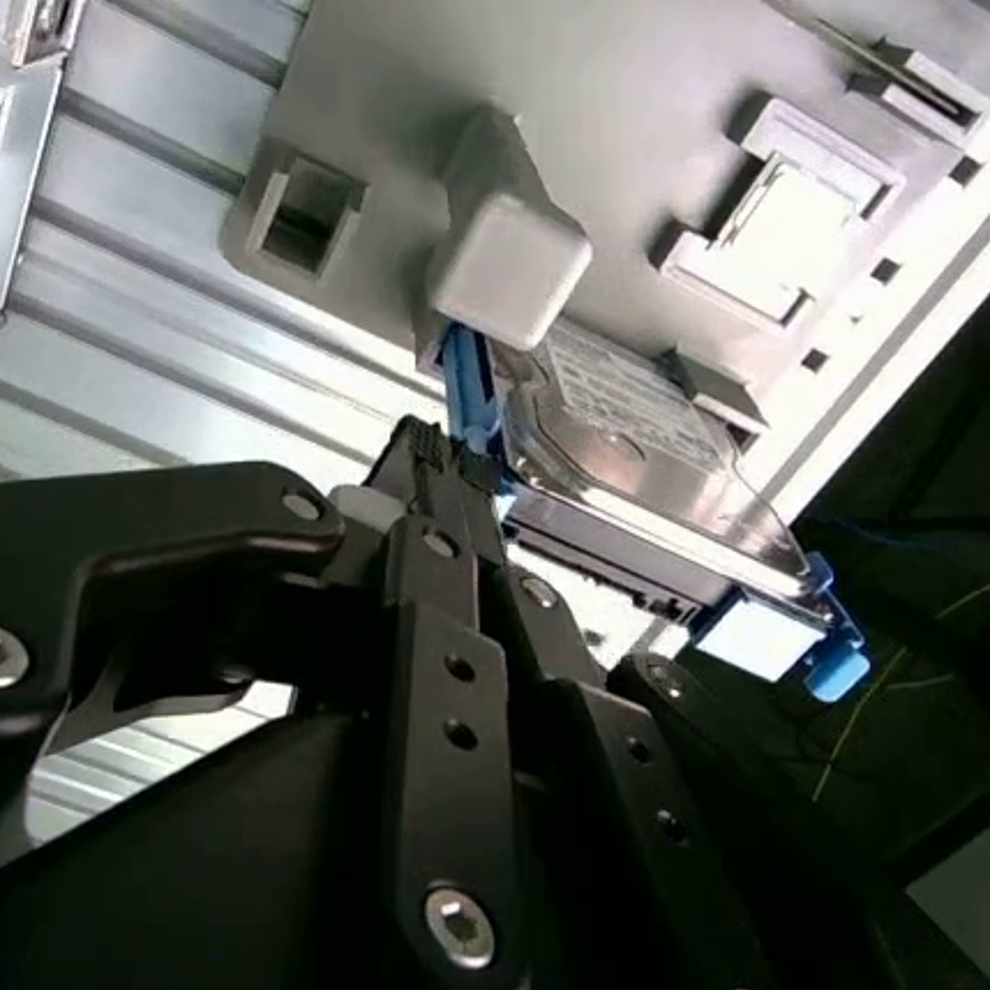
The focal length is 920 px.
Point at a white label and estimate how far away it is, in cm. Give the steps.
Pixel: (612, 393)
Edge pixels: (552, 360), (712, 444)
Size in pixels = sqrt((712 - 552)**2 + (444 - 360)**2) = 181 px
Actual size ~ 5.9 cm
Depth = focal length * actual size / size in pixels = 920 * 5.9 / 181 = 30.0 cm
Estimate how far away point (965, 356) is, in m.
1.178
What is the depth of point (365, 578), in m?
0.113
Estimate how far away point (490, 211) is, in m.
0.190
